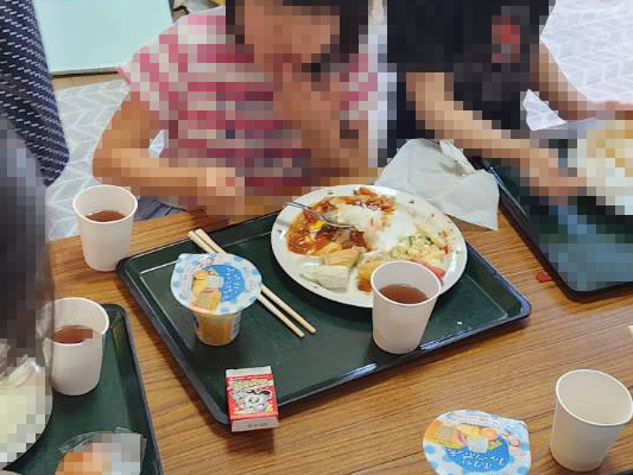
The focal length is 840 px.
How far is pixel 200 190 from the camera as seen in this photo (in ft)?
4.52

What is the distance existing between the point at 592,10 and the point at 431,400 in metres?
2.42

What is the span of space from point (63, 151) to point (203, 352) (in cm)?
79

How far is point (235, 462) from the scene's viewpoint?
94 centimetres

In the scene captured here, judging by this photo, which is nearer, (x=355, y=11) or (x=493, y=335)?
(x=493, y=335)

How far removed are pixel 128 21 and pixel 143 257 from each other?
1.82 meters

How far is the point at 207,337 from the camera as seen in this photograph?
42.0 inches

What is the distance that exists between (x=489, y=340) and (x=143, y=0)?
2166 mm

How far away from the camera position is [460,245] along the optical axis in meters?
1.25

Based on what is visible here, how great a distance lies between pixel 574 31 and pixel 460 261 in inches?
80.3

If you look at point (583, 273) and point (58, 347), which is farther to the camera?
point (583, 273)

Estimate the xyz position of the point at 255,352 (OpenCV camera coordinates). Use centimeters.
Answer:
(-8, 15, 108)

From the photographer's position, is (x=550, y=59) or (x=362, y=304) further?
(x=550, y=59)

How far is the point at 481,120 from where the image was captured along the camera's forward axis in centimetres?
161

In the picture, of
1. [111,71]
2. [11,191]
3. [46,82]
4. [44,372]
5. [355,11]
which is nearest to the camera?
[11,191]

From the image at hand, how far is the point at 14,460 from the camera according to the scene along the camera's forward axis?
0.88 metres

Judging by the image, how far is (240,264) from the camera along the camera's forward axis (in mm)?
1096

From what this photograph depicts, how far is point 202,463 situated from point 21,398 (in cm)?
22

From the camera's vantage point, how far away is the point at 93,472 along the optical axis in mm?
872

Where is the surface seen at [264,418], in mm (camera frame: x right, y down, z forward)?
(-61, 210, 965)

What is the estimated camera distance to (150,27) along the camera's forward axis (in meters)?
2.77

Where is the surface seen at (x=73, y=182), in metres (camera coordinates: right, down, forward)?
(-0.67, -0.15, 2.28)

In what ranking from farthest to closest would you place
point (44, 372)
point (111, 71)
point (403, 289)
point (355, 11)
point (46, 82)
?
point (111, 71)
point (46, 82)
point (355, 11)
point (403, 289)
point (44, 372)
